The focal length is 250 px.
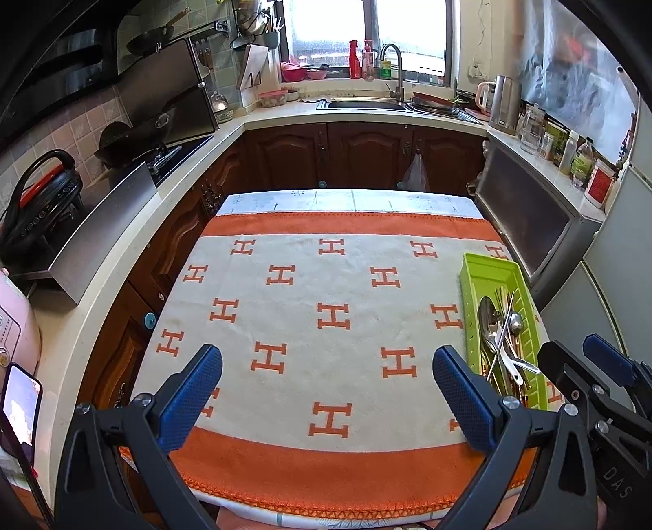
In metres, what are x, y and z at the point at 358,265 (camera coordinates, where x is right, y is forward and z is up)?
(0.059, 0.429, 0.019)

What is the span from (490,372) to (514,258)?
0.724m

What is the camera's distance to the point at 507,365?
0.843 feet

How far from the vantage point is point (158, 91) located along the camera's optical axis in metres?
0.621

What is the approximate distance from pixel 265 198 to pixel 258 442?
540 millimetres

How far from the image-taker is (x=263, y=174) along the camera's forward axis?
3.497ft

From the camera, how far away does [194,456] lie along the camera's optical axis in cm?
22.6

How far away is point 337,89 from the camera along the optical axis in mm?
1184

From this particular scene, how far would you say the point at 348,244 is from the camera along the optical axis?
46.7cm

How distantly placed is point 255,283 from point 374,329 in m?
0.209

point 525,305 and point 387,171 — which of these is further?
point 387,171

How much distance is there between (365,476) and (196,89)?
0.835 metres

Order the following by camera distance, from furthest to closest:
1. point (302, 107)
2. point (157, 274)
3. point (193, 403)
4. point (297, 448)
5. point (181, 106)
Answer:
point (302, 107) > point (181, 106) > point (157, 274) > point (297, 448) > point (193, 403)

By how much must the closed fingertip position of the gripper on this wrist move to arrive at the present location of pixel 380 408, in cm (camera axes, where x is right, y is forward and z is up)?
(6.8, 14.0, -12.6)

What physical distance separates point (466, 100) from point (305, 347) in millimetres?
1471

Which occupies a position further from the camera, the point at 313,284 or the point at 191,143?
the point at 191,143

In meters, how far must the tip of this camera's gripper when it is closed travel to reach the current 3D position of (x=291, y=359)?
0.212

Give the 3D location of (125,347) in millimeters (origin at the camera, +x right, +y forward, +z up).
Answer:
(-392, 363, -140)

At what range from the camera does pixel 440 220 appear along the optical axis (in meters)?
0.506

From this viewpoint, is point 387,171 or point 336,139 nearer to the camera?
point 336,139

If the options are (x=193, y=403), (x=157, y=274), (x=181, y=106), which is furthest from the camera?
(x=181, y=106)

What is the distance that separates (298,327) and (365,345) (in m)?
0.098

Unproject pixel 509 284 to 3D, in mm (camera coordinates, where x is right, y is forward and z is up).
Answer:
(338, 369, -15)

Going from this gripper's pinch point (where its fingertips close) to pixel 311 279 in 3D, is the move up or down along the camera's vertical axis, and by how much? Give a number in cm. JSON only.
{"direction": "up", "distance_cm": 3.0}

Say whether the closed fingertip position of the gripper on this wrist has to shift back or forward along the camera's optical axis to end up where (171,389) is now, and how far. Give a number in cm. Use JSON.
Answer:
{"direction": "back", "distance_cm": 5.8}

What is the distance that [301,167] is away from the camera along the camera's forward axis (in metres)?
1.040

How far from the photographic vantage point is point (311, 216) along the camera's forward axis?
0.530 meters
